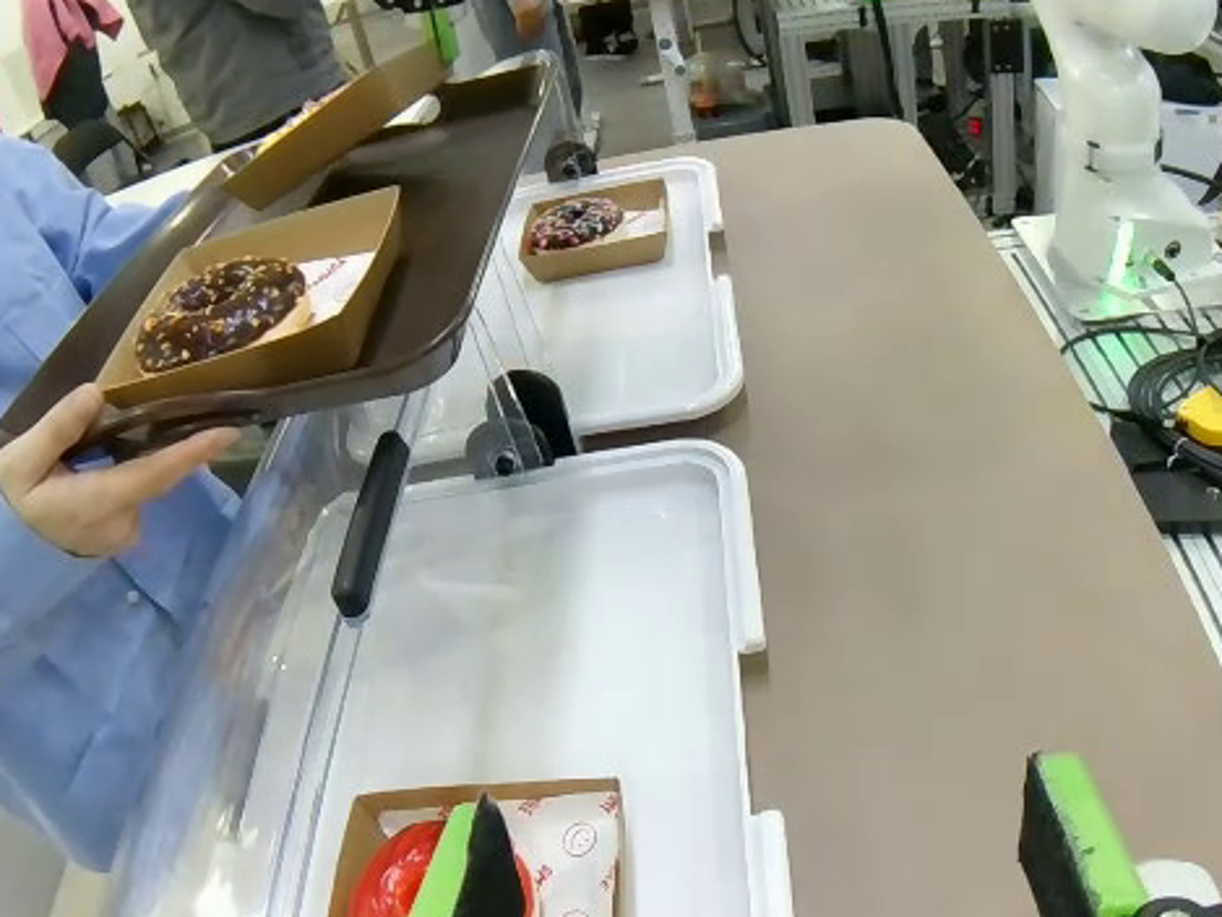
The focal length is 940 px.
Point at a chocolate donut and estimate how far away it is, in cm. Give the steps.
Location: (574, 222)
Opposite edges: (532, 230), (622, 215)
Span in pixels = √((622 - 532)² + (230 - 215)²) = 91 px
Physical span ≈ 8.7 cm
Distance = focal length · physical span / span in pixels = 940 · 8.7 / 91 = 89.9 cm
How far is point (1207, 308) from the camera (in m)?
0.89
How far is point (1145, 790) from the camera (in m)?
0.42
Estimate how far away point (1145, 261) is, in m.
0.91
